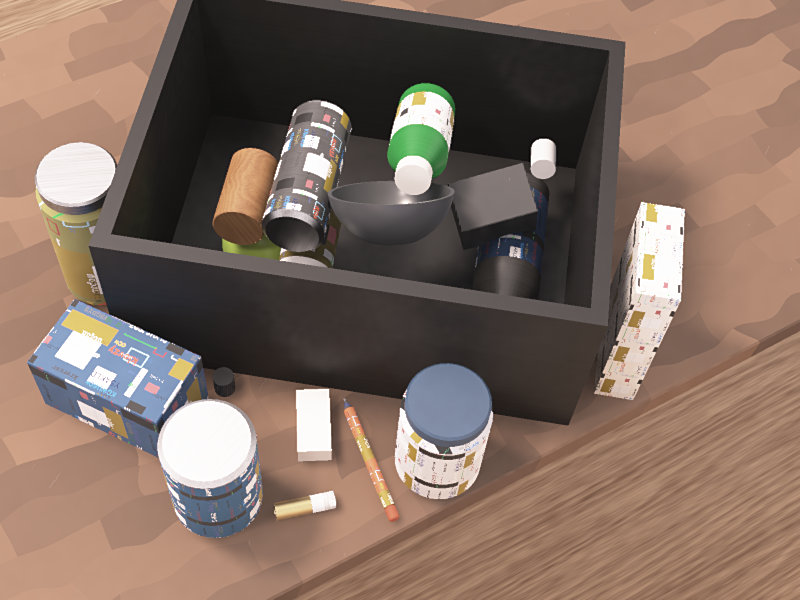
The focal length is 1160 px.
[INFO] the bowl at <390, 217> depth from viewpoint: 91.4 cm
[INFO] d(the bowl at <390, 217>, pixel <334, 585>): 107.4 cm
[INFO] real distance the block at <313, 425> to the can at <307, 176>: 21.0 cm
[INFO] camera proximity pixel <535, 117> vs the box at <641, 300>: the box at <641, 300>
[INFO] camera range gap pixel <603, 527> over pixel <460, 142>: 76.3 cm
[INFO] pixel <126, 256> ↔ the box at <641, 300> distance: 39.9 cm
